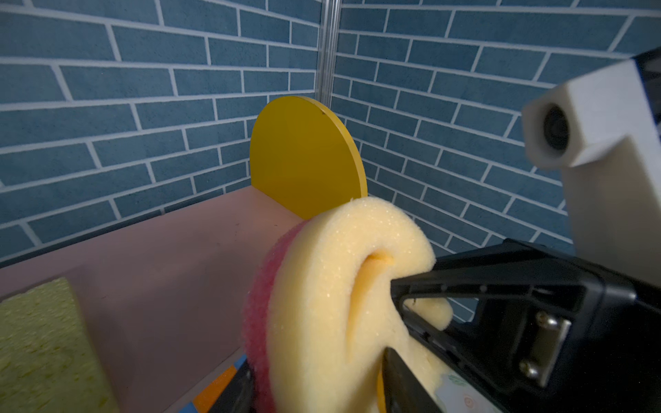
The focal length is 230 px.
- The big green sponge @ [51, 372] is the target. How far do I shift sideways and vertically to align? Tell me briefly.
- The move is 16.0 centimetres to the left and 4.6 centimetres down.
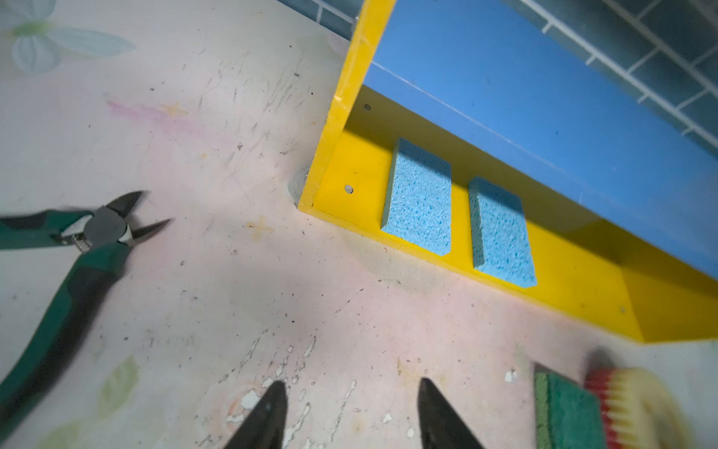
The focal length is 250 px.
- The dark green scouring sponge @ [569, 426] is the target. How far do I shift sideways and vertically to align? Tell me briefly.
- The move is 21.6 centimetres to the right and 16.7 centimetres down.
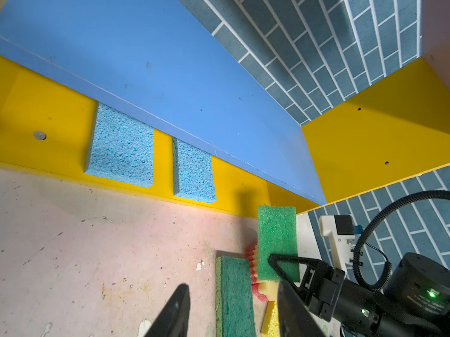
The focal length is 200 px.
- The green-backed sponge @ [234, 297] is the target. How far do I shift sideways and vertically to align? Tell me briefly.
- The move is 0.7 centimetres to the right and 21.3 centimetres down.
